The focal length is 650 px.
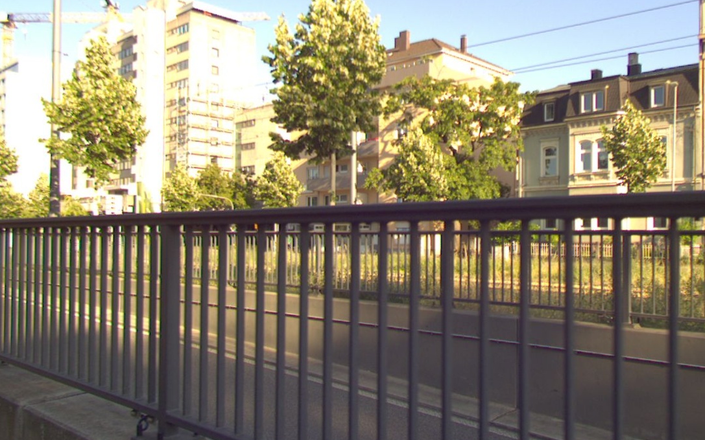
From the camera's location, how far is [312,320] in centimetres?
988

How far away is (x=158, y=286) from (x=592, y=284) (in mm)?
12204

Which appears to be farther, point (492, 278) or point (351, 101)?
point (492, 278)

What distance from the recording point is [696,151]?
38.1 m

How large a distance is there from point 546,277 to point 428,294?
12.3 m

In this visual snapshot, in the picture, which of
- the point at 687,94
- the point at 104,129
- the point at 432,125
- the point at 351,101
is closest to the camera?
the point at 351,101

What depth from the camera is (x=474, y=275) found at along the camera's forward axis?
22157 millimetres

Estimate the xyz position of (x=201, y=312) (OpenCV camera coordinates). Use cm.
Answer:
(-273, 165, 1200)

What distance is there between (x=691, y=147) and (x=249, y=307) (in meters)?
35.9

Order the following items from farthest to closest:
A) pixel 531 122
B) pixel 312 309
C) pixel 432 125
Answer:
pixel 432 125 → pixel 531 122 → pixel 312 309

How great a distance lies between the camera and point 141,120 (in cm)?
1945

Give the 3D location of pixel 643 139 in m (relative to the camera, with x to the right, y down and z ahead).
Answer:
(9.82, -2.63, 21.24)

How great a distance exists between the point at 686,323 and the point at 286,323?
5.80 meters

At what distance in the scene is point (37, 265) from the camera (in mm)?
3969

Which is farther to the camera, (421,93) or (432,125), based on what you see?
(432,125)

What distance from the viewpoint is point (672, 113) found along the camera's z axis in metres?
39.1

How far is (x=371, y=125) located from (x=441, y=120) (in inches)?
1271

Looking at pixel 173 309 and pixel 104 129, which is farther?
pixel 104 129

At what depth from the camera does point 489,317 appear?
25.0 ft

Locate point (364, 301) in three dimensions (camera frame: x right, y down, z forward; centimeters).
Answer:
(20, 116, 950)

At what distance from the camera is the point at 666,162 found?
21.1 metres

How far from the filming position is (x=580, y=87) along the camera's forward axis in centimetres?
4270

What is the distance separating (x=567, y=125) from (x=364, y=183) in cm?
1527
